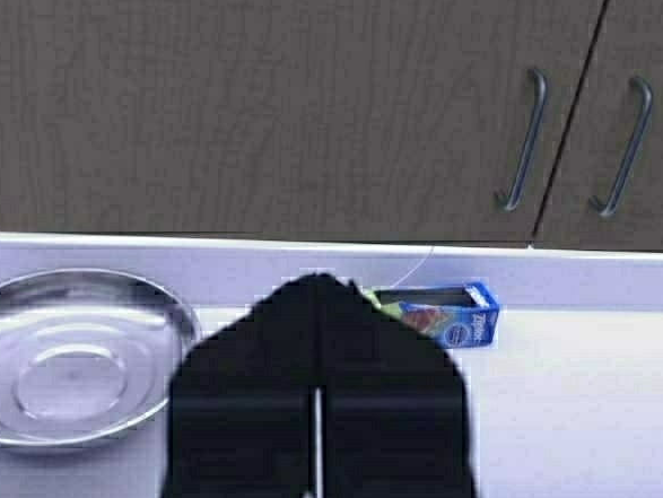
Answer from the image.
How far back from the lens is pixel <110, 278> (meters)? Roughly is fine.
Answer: ~0.88 meters
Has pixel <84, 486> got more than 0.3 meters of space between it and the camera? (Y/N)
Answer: Y
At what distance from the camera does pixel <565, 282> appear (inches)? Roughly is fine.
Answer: ~40 inches
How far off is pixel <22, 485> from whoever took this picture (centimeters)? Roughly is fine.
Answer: ~70 centimeters
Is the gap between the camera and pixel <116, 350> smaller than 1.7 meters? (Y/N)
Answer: Y
